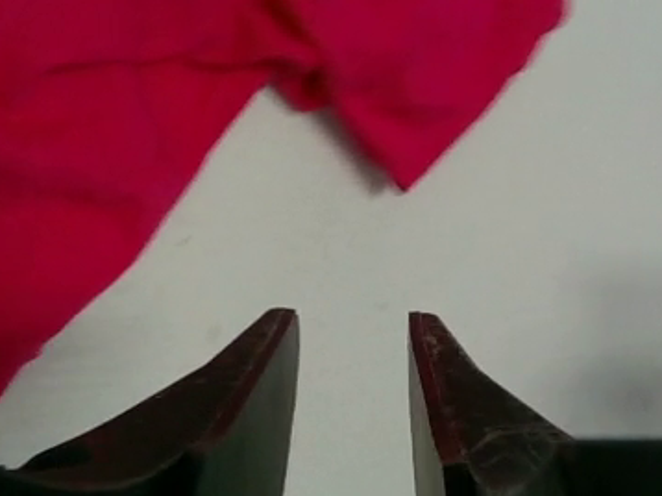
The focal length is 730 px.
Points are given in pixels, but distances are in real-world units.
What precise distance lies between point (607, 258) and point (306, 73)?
0.313 meters

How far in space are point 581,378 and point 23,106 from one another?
43.4 cm

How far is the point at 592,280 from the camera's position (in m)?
0.518

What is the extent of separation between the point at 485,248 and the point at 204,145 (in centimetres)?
20.5

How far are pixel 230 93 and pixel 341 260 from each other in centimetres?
10.8

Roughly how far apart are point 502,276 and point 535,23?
6.02 inches

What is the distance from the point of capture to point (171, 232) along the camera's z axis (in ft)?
1.010

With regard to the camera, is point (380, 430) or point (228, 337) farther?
point (380, 430)

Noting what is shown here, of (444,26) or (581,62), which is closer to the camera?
(444,26)

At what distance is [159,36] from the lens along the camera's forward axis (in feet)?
0.862

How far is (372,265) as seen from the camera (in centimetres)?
38.1

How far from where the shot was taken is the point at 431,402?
95 mm

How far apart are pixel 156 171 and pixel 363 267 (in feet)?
0.469

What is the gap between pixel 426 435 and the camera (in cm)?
8.9

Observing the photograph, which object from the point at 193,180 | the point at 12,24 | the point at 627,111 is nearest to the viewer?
the point at 12,24

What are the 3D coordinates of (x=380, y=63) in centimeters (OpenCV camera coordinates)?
(2.2, -8.0, 31.4)

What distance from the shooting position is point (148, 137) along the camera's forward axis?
261 millimetres

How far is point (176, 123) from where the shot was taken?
27.9 cm

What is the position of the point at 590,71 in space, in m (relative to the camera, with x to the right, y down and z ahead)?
(0.175, -0.119, 0.479)

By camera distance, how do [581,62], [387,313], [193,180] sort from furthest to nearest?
[581,62], [387,313], [193,180]

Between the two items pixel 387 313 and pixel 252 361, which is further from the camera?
pixel 387 313

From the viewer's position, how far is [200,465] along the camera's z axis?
0.243 feet

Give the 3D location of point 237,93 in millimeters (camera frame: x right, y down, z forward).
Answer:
(-38, -63, 298)
